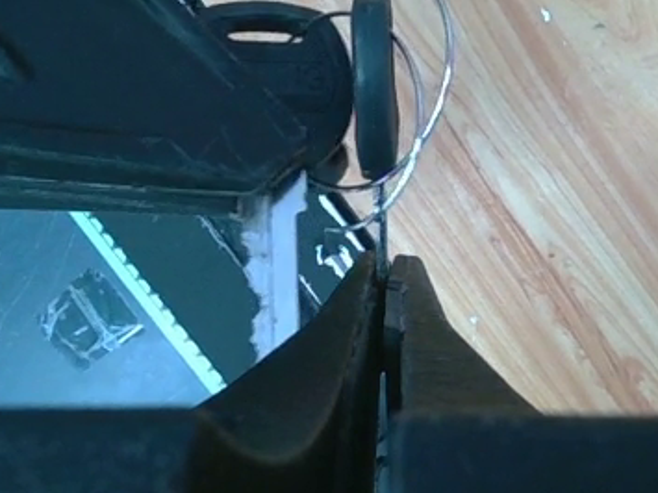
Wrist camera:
**Question:** From where this photo was taken, how far away is the spot at pixel 354,71? (Unit: cm) Round it. Leave out the unit.
**Answer:** 11

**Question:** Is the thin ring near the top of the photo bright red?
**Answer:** No, the thin ring is silver.

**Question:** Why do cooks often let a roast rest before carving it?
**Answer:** Resting helps the meat keep more of its juices when it is cut.

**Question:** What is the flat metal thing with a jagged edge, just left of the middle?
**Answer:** It is the blade of a key.

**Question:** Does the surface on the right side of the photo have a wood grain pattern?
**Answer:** Yes, it has a light brown wood grain pattern.

